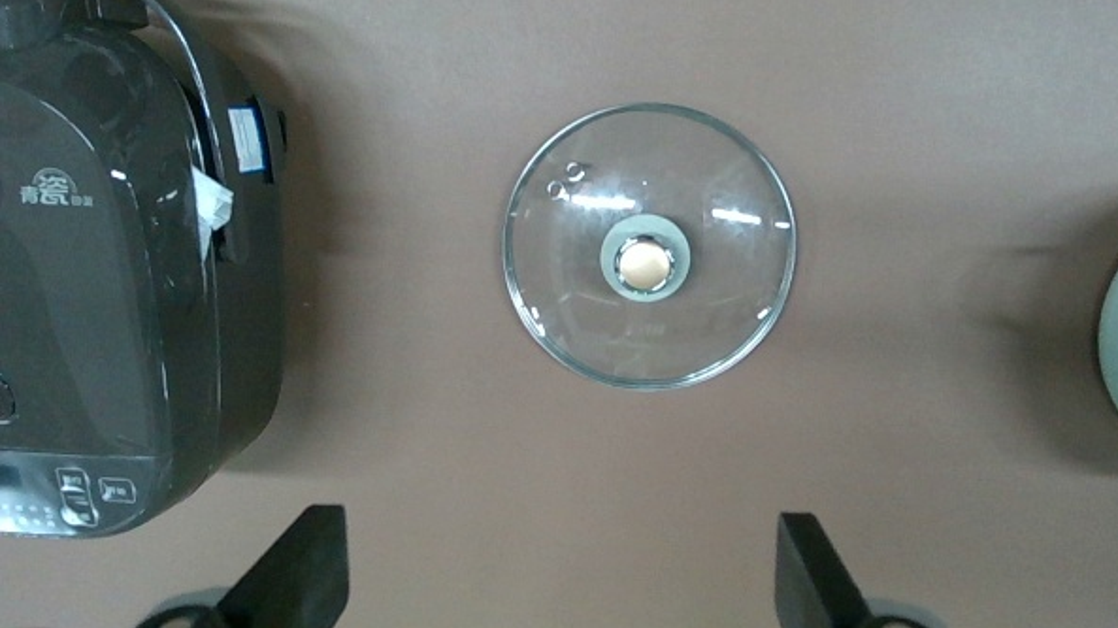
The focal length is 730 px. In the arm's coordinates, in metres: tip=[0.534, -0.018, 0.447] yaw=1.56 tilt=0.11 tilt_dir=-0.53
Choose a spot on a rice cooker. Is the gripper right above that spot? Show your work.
Rice cooker: at (125, 249)
Where the gripper would land: (624, 261)
Error right in the image ≈ -0.288 m
Error up in the image ≈ 0.034 m
Image right, in the arm's axes = (cos(yaw), sin(yaw)) = (cos(1.56), sin(1.56)) = (0.011, 1.000)
Image up, in the arm's axes = (-sin(yaw), cos(yaw)) = (-1.000, 0.011)
Move = error right × image right + error up × image up = -0.288 × (0.011, 1.000) + 0.034 × (-1.000, 0.011) = (-0.037, -0.288) m
New position = tip + move = (0.534, -0.018) + (-0.037, -0.288) = (0.497, -0.306) m
Length of the move = √((-0.037)² + (-0.288)²) = 0.290 m
Lined up (within 0.02 m)? 0.290 ≥ 0.02, so no
